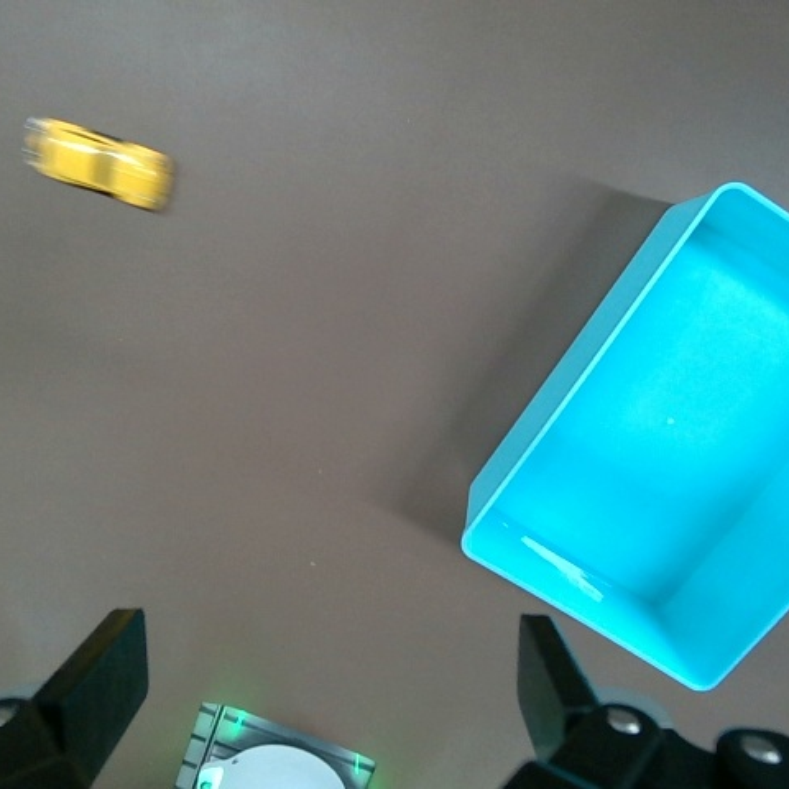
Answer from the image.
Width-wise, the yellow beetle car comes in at 0.046 meters.
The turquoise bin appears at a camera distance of 0.558 meters.
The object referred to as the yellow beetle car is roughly 0.129 meters long.
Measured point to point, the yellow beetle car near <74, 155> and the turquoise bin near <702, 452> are 0.596 meters apart.
